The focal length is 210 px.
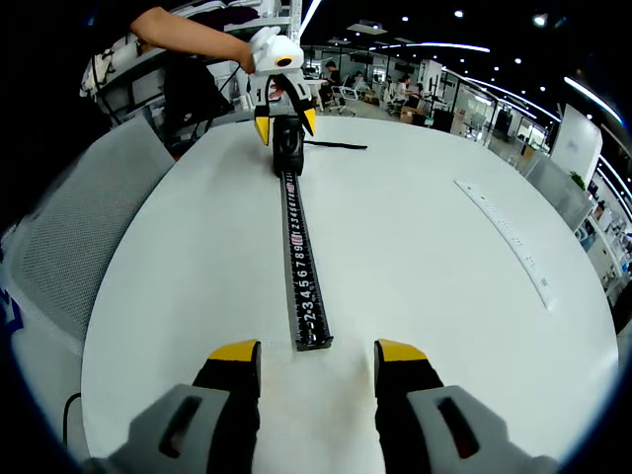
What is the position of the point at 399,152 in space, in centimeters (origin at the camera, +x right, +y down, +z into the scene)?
(17.9, -20.6, 41.2)

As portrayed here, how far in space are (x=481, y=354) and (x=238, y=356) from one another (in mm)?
199

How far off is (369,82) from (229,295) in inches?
250.62

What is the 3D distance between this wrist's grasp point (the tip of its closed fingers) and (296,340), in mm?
22

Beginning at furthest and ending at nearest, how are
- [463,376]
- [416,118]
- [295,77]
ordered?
1. [416,118]
2. [295,77]
3. [463,376]

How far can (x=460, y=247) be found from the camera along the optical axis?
0.22 metres

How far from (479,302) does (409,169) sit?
276 mm

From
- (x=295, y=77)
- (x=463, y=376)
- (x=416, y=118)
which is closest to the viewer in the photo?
(x=463, y=376)

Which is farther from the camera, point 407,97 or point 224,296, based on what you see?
point 407,97

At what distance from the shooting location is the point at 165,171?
34.4cm

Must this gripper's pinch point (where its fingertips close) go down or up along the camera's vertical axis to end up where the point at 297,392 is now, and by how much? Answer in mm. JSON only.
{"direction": "down", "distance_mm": 42}

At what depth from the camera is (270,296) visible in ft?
0.56

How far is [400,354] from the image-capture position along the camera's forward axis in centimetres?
8.7

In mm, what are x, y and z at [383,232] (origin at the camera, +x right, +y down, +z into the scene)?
(73, -13, 230)

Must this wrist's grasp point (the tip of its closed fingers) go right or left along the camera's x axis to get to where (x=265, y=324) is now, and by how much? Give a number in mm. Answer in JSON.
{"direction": "left", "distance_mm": 47}

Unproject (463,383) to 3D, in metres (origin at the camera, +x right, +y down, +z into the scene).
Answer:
(0.121, 0.117, 0.114)

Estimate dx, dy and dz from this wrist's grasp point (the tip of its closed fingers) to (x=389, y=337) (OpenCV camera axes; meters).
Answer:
(0.052, 0.012, 0.024)

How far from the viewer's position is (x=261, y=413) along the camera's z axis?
0.346 ft

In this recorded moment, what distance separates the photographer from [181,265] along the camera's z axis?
0.19 meters

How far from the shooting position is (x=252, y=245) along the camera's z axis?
8.24 inches

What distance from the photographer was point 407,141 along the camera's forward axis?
0.48 metres

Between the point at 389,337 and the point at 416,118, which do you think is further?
the point at 416,118

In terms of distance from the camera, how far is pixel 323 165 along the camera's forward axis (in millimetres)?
337

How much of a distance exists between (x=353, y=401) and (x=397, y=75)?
6.63 meters

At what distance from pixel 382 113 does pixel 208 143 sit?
16.549 ft

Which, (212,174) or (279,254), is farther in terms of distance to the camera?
(212,174)

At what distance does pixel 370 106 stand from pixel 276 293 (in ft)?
19.44
